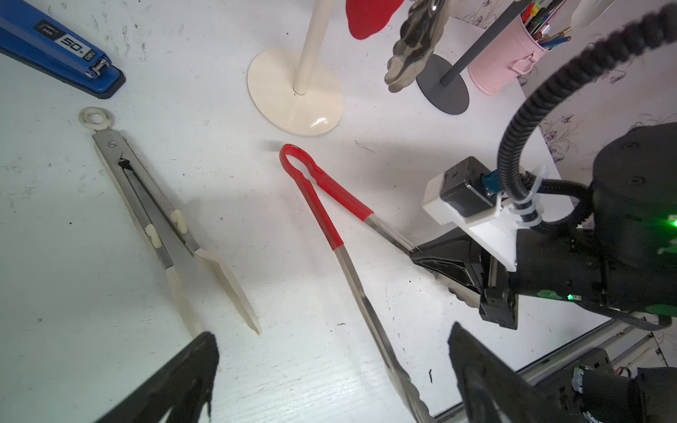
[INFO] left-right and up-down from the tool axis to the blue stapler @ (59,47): left: 25 centimetres and up: 11 centimetres
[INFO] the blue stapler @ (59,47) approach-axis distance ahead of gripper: 19 centimetres
